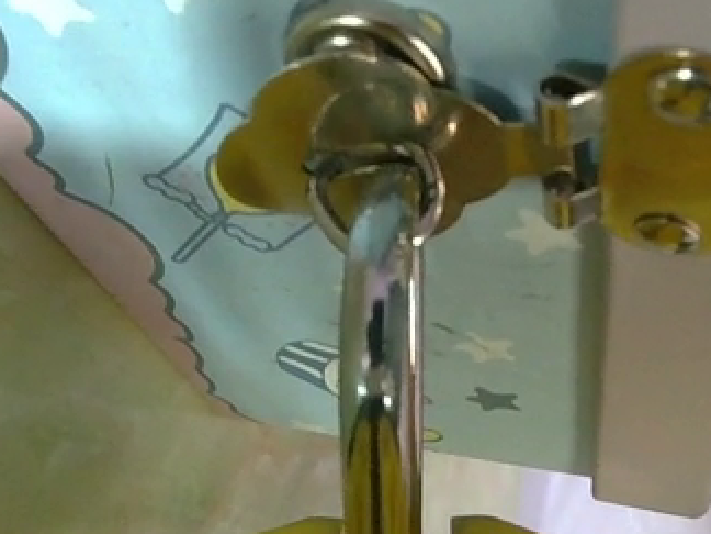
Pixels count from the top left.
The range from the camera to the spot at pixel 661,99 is 6 cm.
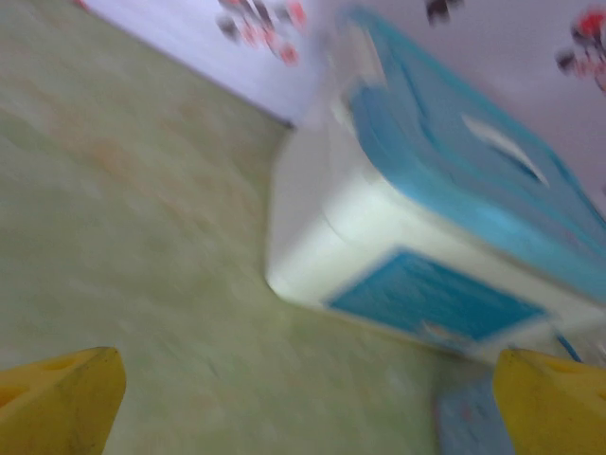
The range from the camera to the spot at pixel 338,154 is 25 cm.
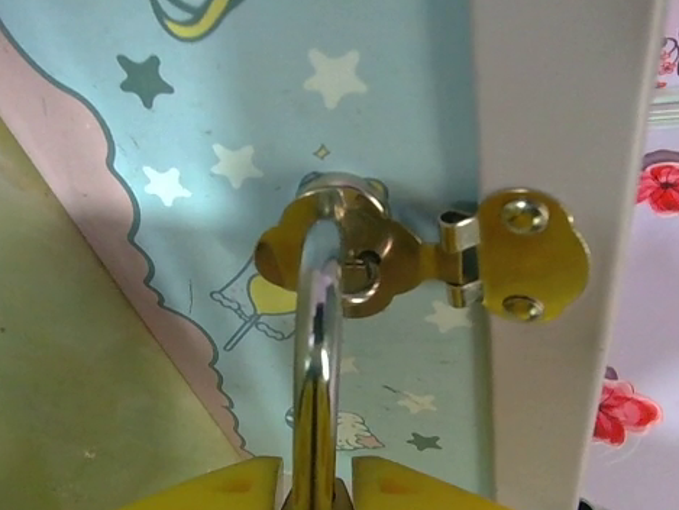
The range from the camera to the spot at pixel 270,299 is 9 cm.
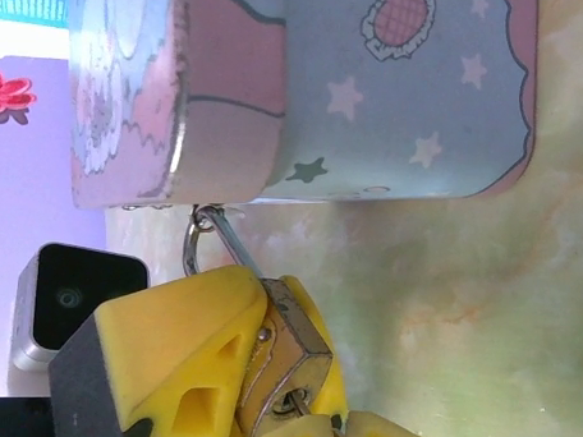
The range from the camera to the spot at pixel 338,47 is 8 cm.
